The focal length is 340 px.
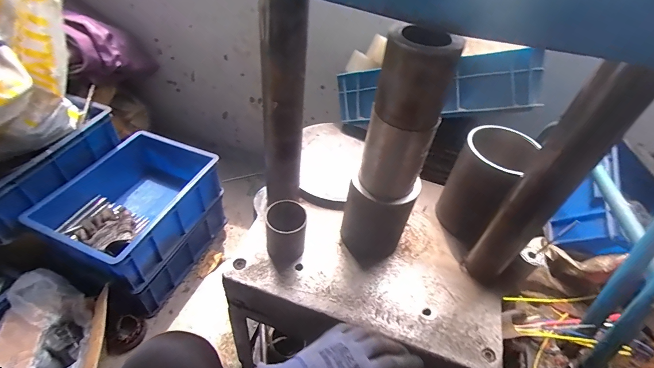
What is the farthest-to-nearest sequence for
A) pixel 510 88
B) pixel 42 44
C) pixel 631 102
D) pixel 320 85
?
pixel 320 85, pixel 42 44, pixel 510 88, pixel 631 102

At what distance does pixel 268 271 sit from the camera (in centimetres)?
58.2

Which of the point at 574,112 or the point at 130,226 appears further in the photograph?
the point at 130,226

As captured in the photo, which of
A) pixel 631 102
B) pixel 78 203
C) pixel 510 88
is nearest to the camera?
pixel 631 102

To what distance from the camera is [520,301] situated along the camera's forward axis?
0.69m

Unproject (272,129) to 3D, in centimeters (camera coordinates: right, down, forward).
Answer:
(-8.6, -8.6, 53.2)

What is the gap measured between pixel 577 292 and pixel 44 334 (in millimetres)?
1163

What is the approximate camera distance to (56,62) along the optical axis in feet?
2.49

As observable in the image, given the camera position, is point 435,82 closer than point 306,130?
Yes

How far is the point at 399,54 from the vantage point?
1.255 feet

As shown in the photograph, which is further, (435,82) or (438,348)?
(438,348)

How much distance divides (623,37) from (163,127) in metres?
1.35

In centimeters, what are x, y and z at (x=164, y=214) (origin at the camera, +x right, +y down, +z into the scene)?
(-40.6, 7.5, 85.4)

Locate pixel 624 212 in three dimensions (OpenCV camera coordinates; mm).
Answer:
(571, 54, 654)

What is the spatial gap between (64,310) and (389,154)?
33.97 inches

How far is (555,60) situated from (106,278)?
106.2 centimetres

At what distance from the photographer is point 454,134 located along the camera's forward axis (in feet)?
2.66

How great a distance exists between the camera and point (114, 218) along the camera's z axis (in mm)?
910

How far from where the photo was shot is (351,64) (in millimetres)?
961

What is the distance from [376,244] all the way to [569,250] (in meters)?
0.46

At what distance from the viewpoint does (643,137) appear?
971 millimetres

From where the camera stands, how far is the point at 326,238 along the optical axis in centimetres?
76.2

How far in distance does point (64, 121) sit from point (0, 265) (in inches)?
15.35
